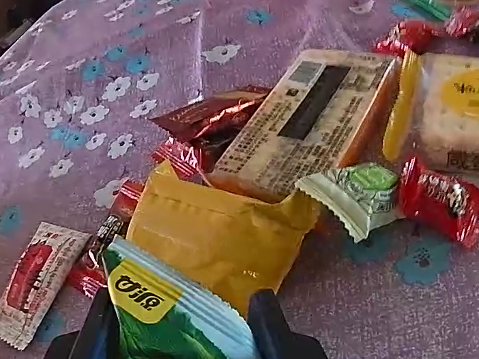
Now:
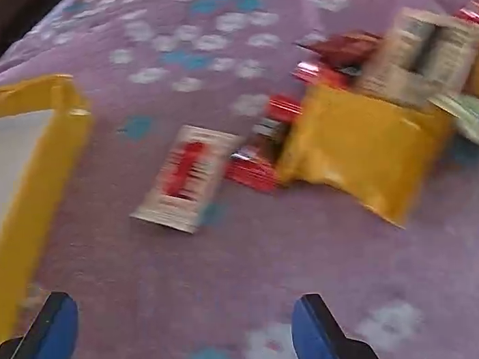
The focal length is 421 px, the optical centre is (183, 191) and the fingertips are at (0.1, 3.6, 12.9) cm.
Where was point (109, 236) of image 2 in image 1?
out of view
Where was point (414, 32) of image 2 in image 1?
[306, 81]
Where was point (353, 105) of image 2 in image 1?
[191, 199]
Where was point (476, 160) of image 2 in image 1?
[372, 252]
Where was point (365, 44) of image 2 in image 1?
[244, 104]
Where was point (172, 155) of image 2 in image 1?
[21, 260]
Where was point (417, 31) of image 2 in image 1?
[311, 78]
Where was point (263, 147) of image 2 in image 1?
[100, 251]
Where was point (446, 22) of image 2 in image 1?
[350, 61]
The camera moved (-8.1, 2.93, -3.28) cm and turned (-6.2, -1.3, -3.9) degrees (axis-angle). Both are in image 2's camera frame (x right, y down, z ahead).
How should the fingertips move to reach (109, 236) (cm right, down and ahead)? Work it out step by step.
Same point in image 1: out of view, so can't triangulate
Estimated depth ≈ 25.0 cm
Right of the camera = (x − centre x) × depth ÷ focal length = (109 − 183) × 25.0 ÷ 421 = -4.4 cm
Down from the camera = (y − centre y) × depth ÷ focal length = (236 − 191) × 25.0 ÷ 421 = 2.7 cm
From the fingertips = (right, down, depth) − fingertips = (-4.4, 2.7, 25.0) − (0.1, 3.6, 12.9) = (-4.5, -0.9, 12.1) cm
Between the fingers? no
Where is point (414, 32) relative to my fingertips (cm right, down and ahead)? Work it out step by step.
Same point in image 1: (306, 81)
Lens distortion: too large to triangulate
Estimated depth ≈ 23.4 cm
Right of the camera ≈ 15.3 cm
Down from the camera ≈ -10.5 cm
From the fingertips = (right, down, depth) − fingertips = (15.3, -10.5, 23.4) − (0.1, 3.6, 12.9) = (15.2, -14.1, 10.5) cm
Between the fingers? no
